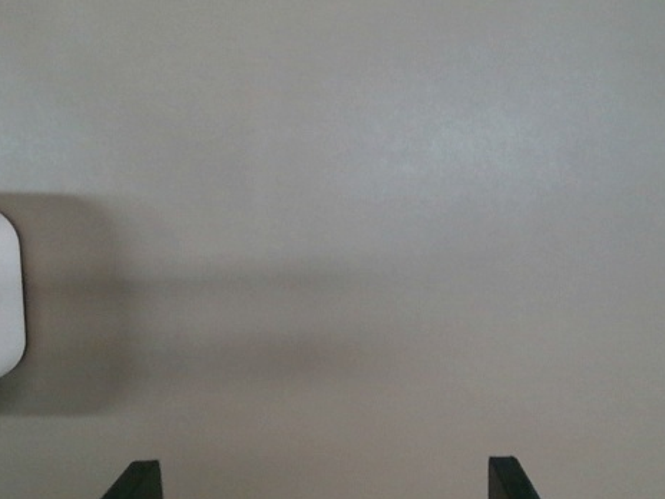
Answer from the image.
The surface at x=257, y=164 lies at a distance from the surface at x=323, y=353 of about 0.223 m.
The camera depth at the surface at x=33, y=245 is 0.645 m.
The vector from the surface at x=503, y=360 to the surface at x=456, y=339 has a length of 0.059 m.
From the viewpoint of this photo, the surface at x=225, y=395 is 0.643 m away.
The surface at x=503, y=360 lies at roughly 0.612 m from the camera.
The surface at x=257, y=164 sits 0.614 m from the camera.
